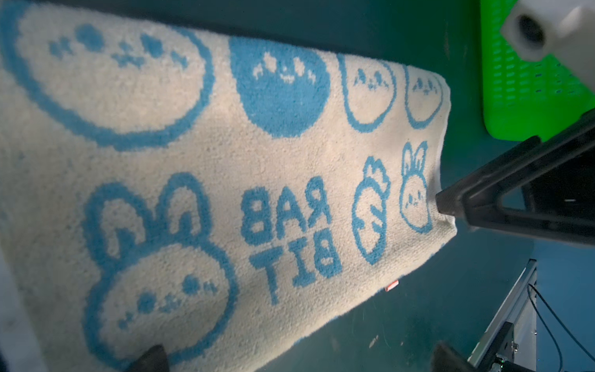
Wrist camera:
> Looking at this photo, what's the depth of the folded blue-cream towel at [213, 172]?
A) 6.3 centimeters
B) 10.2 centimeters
B
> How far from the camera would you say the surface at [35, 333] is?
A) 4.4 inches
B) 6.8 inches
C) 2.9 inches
C
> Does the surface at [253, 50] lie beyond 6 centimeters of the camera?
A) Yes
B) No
A
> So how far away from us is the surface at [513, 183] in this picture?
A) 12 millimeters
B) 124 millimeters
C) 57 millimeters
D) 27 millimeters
B
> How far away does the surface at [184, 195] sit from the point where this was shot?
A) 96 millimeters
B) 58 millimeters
A
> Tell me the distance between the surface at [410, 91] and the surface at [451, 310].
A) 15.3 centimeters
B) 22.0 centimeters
B
